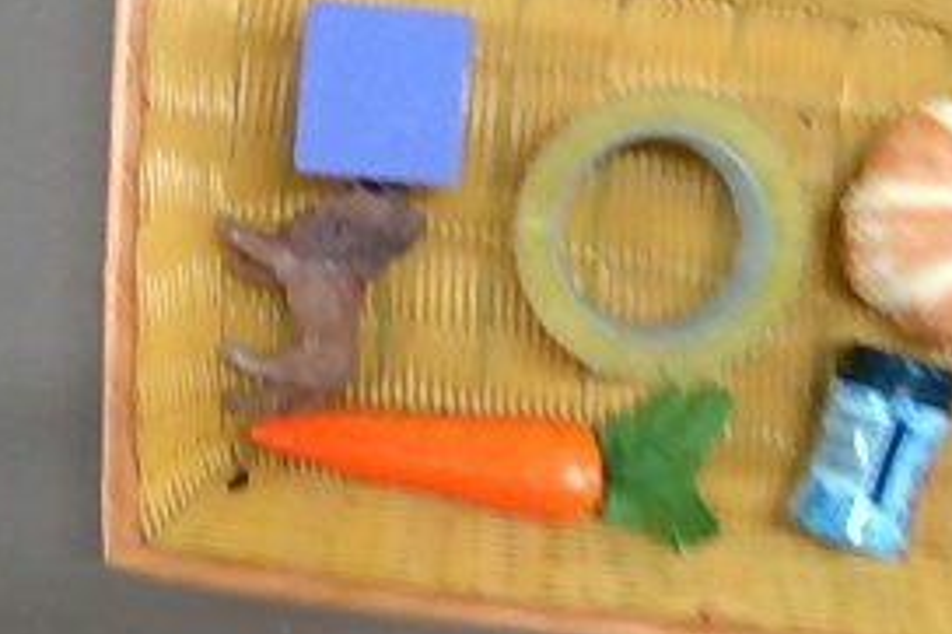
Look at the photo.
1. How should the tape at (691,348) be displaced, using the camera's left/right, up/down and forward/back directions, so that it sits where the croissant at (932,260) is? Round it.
right: 0.09 m, then up: 0.03 m, then back: 0.03 m
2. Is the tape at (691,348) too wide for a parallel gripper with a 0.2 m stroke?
no
